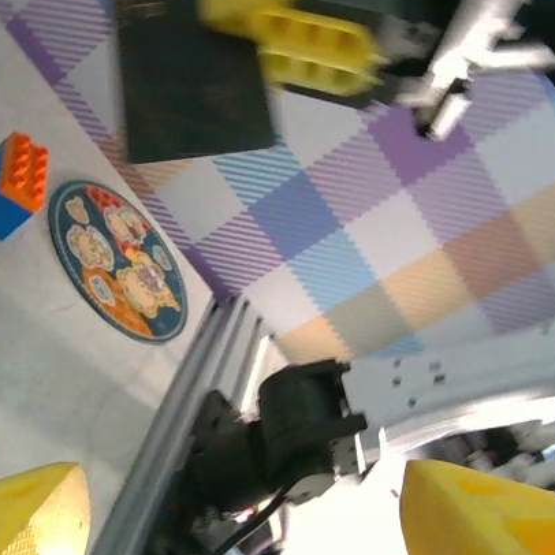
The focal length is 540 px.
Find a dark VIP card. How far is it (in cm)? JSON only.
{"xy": [194, 88], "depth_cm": 18.7}
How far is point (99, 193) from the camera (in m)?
0.549
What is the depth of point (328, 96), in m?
0.211
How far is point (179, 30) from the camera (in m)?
0.191
